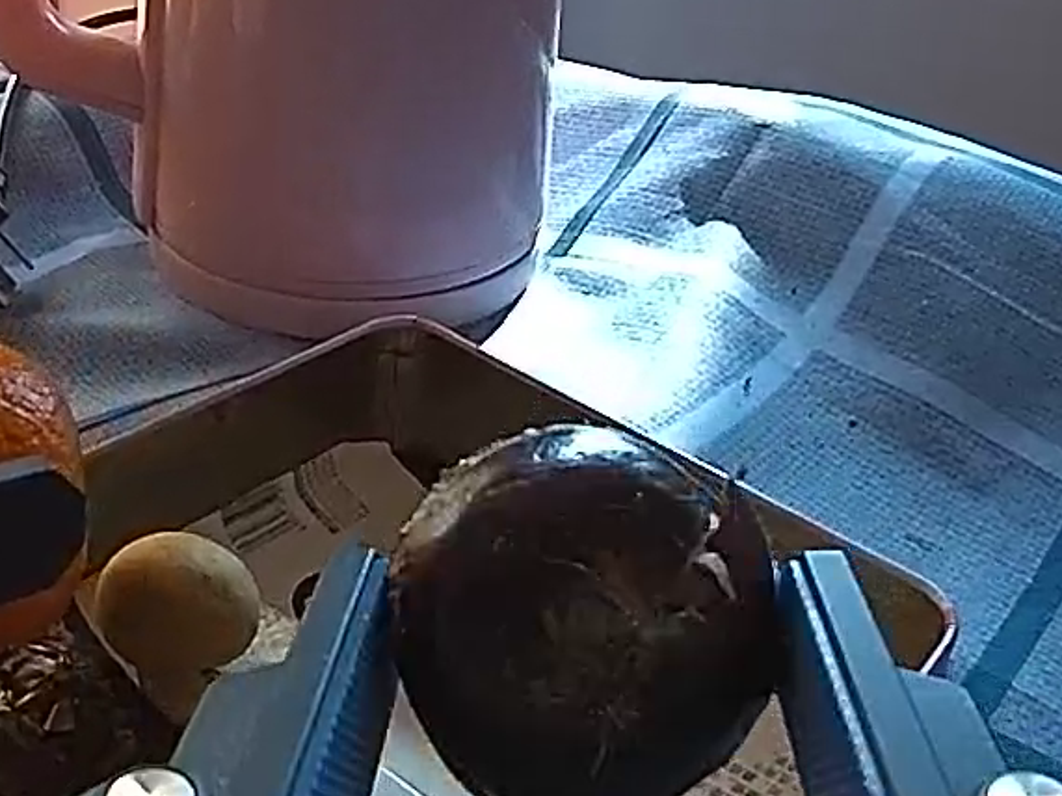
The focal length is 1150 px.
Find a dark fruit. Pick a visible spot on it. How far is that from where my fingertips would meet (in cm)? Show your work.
Where the fingertips would meet: at (587, 599), depth ≈ 12.9 cm
Dark fruit: at (581, 623), depth ≈ 10.8 cm
Ahead = object depth - fingertip depth = 10.8 - 12.9 = -2.1 cm
Right of the fingertips ≈ -0.1 cm
Down from the fingertips ≈ -0.4 cm
Distance = √(ahead² + right² + down²) = √((-2.1)² + (-0.1)² + (-0.4)²) = 2.1 cm
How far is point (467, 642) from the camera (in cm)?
10.8
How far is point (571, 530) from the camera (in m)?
0.113
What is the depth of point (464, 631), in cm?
10.9
